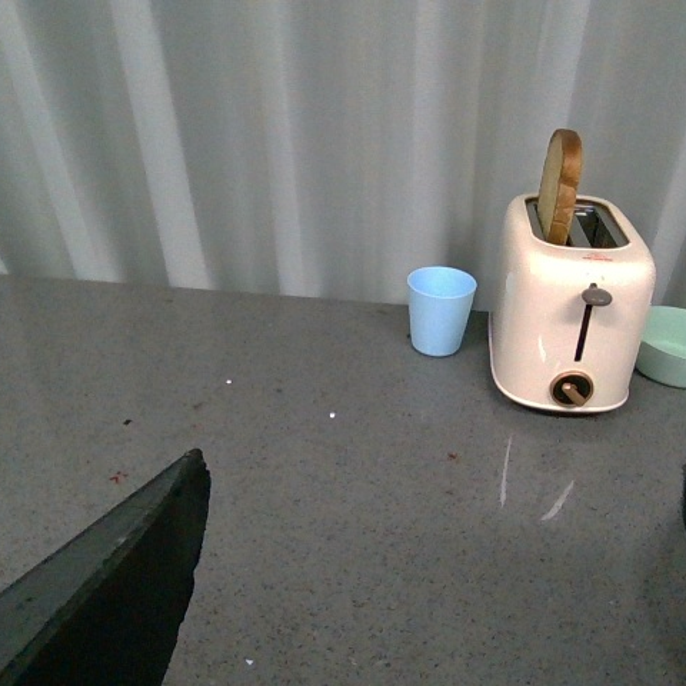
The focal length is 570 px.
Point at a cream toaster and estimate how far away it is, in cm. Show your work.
Pixel: (572, 306)
Edge pixels: (497, 292), (646, 315)
Span in the image = √((646 - 497)² + (315 - 292)²) = 151 px
True span ≈ 13.5 cm
Depth = focal length × true span / span in the image = 570 × 13.5 / 151 = 51.0 cm
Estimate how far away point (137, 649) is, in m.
0.077
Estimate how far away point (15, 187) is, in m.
0.771
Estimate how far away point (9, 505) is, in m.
0.451
